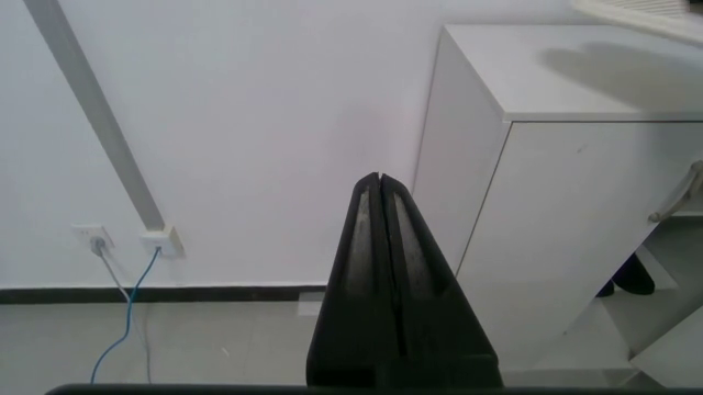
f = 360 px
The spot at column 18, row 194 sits 31 inches from the camera.
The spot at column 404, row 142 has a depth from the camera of 28 inches.
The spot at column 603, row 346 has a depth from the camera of 33 inches.
